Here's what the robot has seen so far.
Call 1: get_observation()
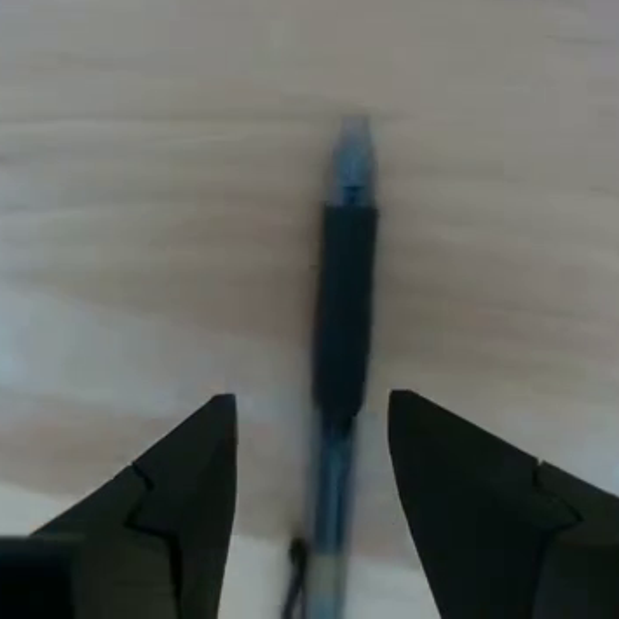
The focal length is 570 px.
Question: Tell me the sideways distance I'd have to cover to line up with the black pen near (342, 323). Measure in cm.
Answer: right by 0.7

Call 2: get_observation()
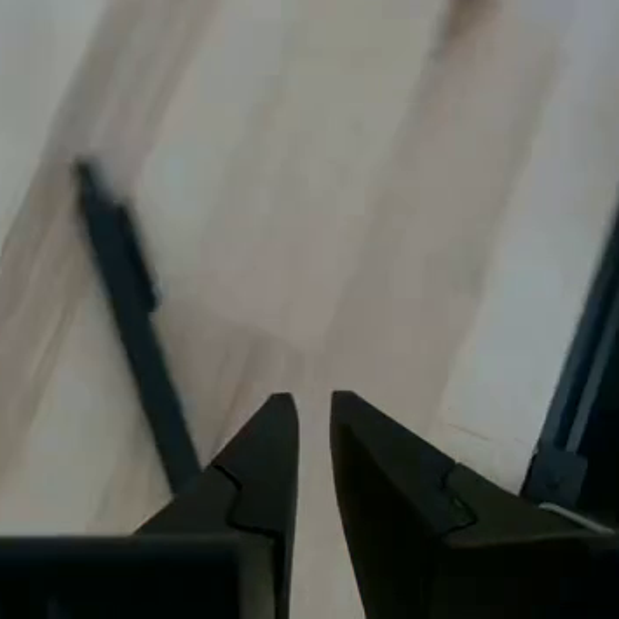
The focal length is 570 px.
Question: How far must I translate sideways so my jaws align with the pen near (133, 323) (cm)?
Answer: left by 4.1

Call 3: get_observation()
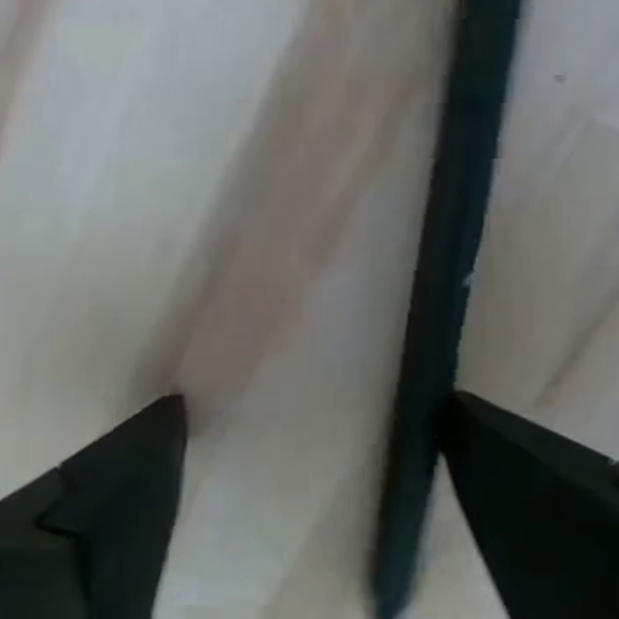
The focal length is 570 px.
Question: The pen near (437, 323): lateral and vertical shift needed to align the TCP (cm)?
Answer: right by 1.5, up by 2.7

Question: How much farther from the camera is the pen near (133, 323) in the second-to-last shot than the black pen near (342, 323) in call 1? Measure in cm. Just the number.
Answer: 2.8

